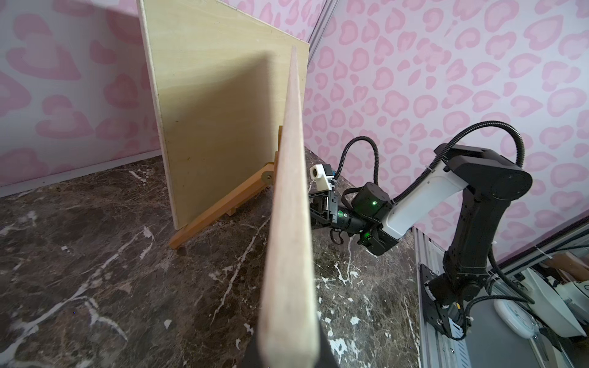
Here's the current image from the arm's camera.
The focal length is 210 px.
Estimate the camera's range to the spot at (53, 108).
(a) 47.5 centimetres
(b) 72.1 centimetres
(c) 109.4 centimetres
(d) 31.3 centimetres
(d) 31.3 centimetres
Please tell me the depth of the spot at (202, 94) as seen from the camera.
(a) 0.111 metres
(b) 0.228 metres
(b) 0.228 metres
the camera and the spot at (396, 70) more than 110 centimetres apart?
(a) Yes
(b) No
(b) No
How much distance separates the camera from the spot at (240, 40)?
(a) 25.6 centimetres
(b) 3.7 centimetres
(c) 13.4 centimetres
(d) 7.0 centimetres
(a) 25.6 centimetres
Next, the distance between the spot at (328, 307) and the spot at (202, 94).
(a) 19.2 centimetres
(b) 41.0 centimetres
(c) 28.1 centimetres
(b) 41.0 centimetres
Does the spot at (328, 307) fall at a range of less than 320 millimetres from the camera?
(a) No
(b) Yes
(a) No
